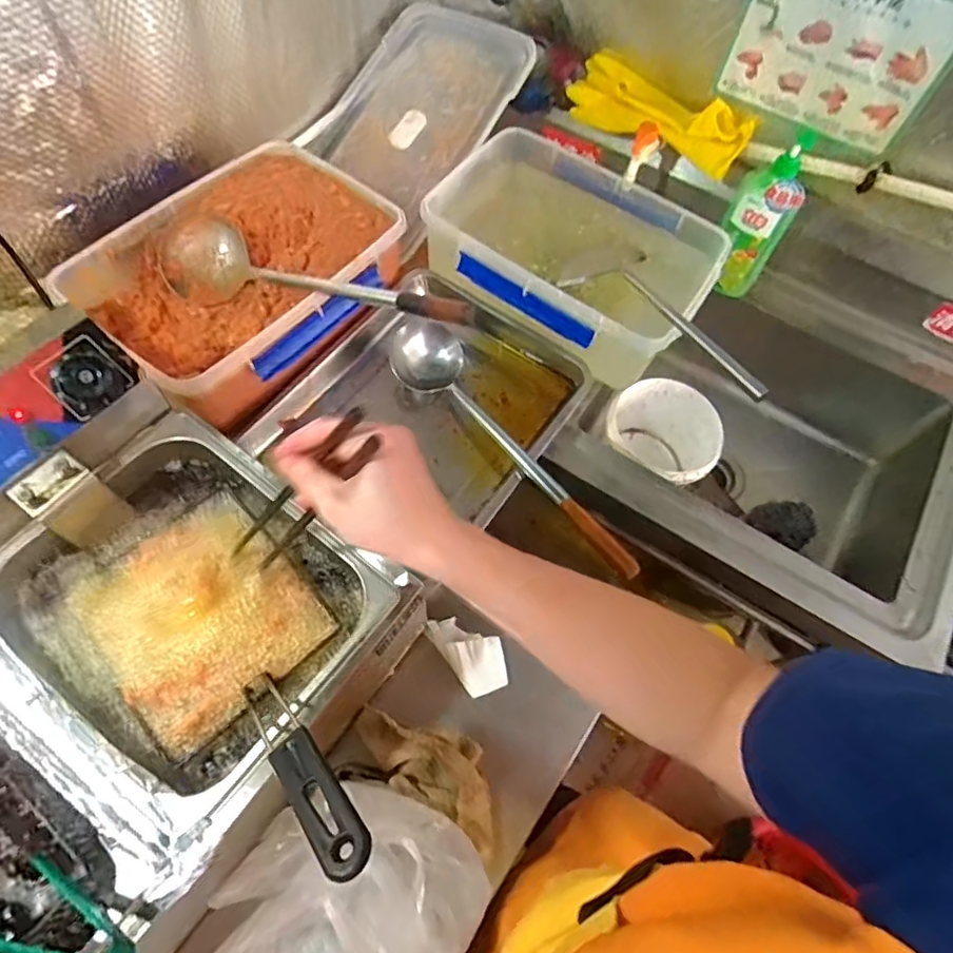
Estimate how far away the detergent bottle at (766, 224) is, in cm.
91.1
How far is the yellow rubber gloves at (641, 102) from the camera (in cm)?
91.2
